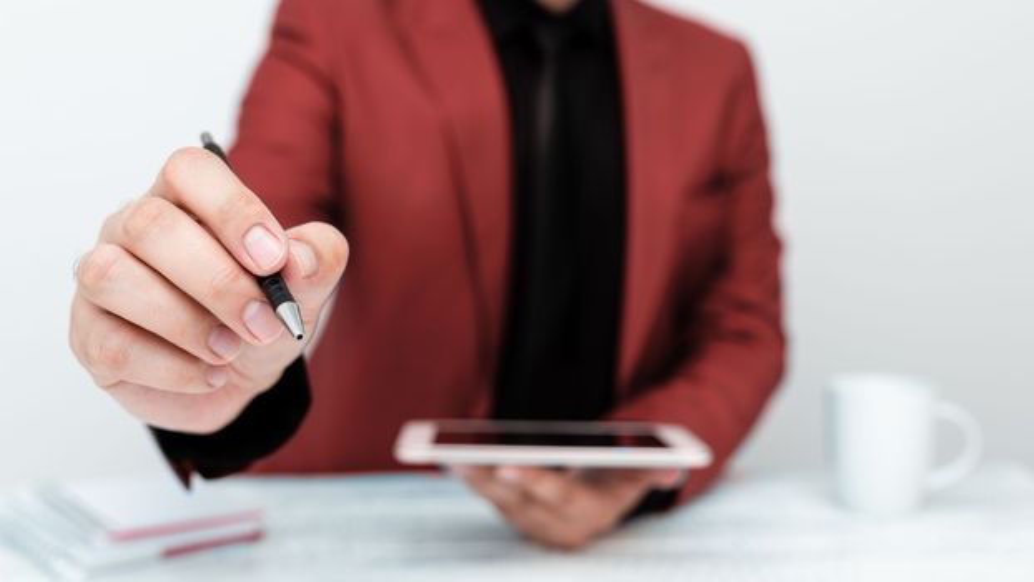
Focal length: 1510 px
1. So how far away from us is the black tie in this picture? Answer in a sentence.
The camera is 1248 millimetres from the black tie.
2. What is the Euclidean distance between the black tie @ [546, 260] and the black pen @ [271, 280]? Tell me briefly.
530 millimetres
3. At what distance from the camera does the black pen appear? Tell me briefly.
738 millimetres.
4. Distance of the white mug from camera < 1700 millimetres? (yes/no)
Yes
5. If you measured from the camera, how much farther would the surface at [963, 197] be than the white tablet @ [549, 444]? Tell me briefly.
Around 738 millimetres, I think.
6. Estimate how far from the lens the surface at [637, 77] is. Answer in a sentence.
It's about 1289 millimetres away.
